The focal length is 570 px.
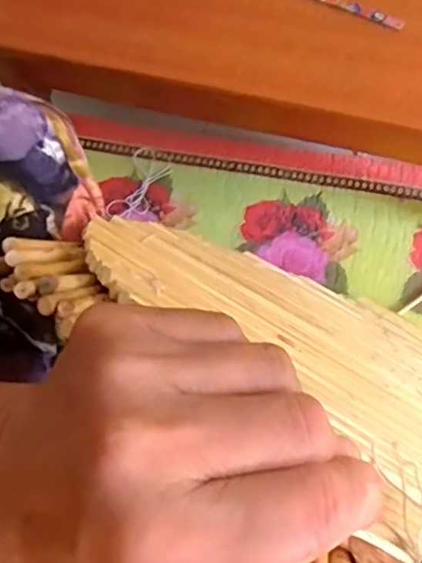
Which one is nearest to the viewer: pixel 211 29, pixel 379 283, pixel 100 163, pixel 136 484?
pixel 136 484

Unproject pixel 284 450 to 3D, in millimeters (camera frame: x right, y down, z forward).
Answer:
(20, 45, 162)

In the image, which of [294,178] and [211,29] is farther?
[294,178]

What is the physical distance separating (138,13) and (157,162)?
230 mm

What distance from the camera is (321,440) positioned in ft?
0.551

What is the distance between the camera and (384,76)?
614 mm

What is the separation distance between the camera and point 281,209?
0.808 m

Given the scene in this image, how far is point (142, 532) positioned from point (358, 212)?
705 millimetres

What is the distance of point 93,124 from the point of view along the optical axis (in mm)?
947

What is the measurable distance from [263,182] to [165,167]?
0.491 feet

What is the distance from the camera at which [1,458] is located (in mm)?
196

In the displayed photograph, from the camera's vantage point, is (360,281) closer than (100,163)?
Yes

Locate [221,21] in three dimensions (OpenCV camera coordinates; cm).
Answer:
(1.2, -31.2, 65.6)

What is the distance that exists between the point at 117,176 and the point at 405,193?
42.2 centimetres

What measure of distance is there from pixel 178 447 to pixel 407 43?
0.615 metres

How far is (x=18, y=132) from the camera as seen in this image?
14.03 inches

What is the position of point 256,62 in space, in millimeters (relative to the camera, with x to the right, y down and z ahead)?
(52, -249, 623)

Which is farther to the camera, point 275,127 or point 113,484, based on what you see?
point 275,127

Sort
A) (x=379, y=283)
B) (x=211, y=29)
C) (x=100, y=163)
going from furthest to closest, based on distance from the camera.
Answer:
(x=100, y=163) → (x=379, y=283) → (x=211, y=29)

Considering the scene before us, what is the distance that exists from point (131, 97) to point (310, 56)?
0.739 ft

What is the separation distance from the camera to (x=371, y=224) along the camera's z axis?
2.575 ft

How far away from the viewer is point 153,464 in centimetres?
15.0

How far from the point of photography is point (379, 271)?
762 mm
